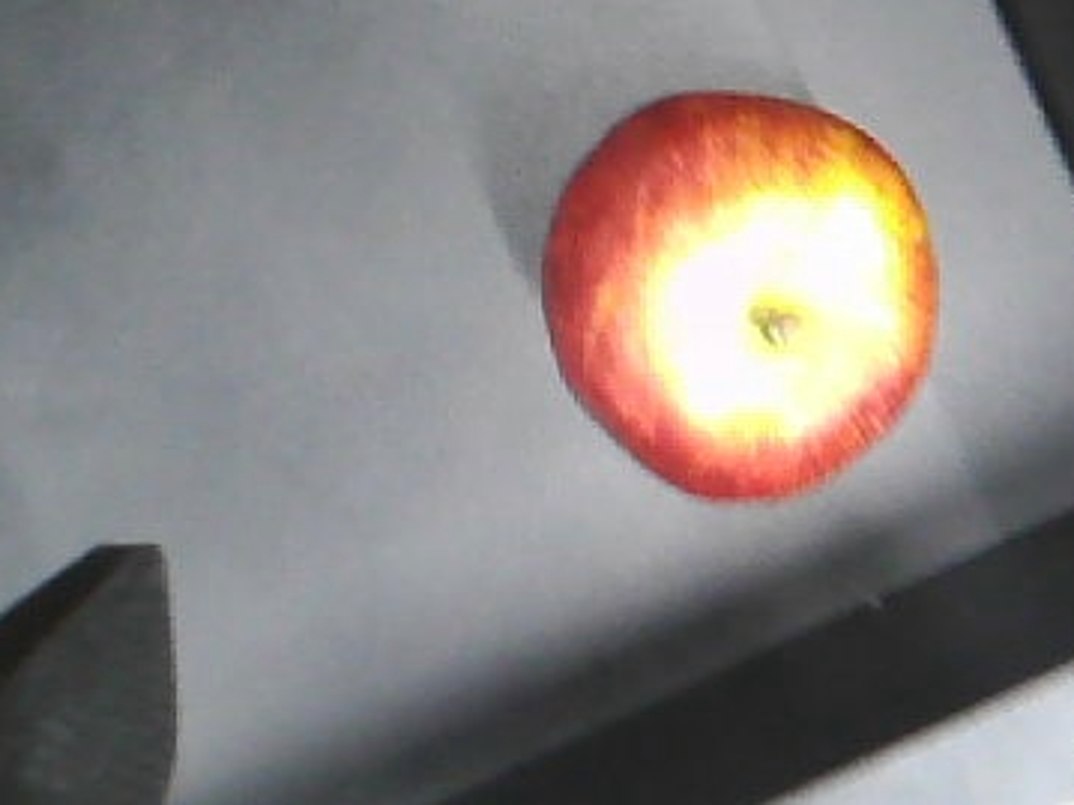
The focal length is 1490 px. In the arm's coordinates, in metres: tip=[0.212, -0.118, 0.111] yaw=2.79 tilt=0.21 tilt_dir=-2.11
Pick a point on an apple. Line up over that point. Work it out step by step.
Apple: at (737, 270)
Spot straight below the gripper: (590, 344)
Offset right in the image ≈ 0.024 m
Offset up in the image ≈ 0.013 m
Image right, in the arm's axes = (cos(yaw), sin(yaw)) = (cos(2.79), sin(2.79)) = (-0.939, 0.344)
Image up, in the arm's axes = (-sin(yaw), cos(yaw)) = (-0.344, -0.939)
Move = offset right × image right + offset up × image up = 0.024 × (-0.939, 0.344) + 0.013 × (-0.344, -0.939) = (-0.027, -0.004) m
Target = tip + move = (0.212, -0.118) + (-0.027, -0.004) = (0.185, -0.122) m
Distance to move = √((-0.027)² + (-0.004)²) = 0.027 m
Lined up already (within 0.02 m)? 0.027 ≥ 0.02, so no
